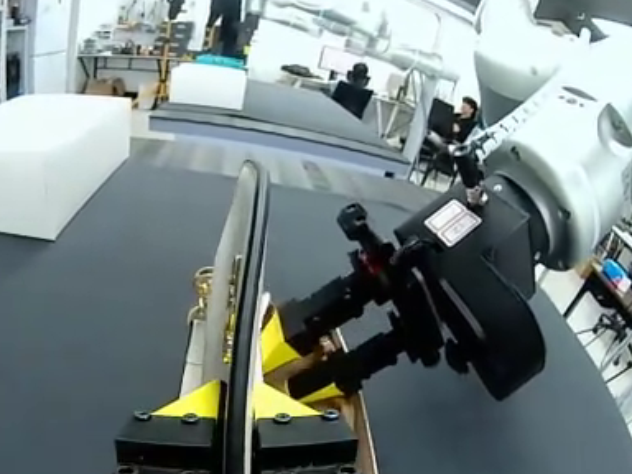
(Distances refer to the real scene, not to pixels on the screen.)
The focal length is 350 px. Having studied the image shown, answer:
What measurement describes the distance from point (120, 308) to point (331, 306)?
0.890 feet

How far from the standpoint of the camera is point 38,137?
1.226 feet

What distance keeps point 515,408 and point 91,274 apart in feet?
2.021

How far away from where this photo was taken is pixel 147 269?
425 mm

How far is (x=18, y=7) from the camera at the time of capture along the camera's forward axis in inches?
91.11

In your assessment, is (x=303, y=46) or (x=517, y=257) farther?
(x=303, y=46)

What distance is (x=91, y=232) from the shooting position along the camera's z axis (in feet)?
1.478

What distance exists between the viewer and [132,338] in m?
0.324

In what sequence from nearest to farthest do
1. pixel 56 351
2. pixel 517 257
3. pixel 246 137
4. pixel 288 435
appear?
pixel 288 435 < pixel 517 257 < pixel 56 351 < pixel 246 137

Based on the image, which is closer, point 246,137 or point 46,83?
point 246,137

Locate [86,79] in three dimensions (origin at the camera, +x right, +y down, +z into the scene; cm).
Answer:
(-344.2, -261.2, 422.6)

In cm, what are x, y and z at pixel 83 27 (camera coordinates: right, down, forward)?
(-333.4, -341.4, 378.9)

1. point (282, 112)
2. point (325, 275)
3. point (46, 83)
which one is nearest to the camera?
point (325, 275)

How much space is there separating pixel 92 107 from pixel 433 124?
2215 millimetres

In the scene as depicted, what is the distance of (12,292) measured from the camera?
0.990 ft

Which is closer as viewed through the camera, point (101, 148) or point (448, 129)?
point (101, 148)

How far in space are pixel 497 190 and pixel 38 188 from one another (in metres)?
0.518

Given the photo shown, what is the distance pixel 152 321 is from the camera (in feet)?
1.156

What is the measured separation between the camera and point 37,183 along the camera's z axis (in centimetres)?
36.1

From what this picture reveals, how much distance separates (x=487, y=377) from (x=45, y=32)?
5.141 metres

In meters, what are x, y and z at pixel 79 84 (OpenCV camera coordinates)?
(-3.444, -2.462, 4.074)

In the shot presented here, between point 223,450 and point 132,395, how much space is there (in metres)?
0.255

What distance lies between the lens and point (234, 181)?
74.0cm
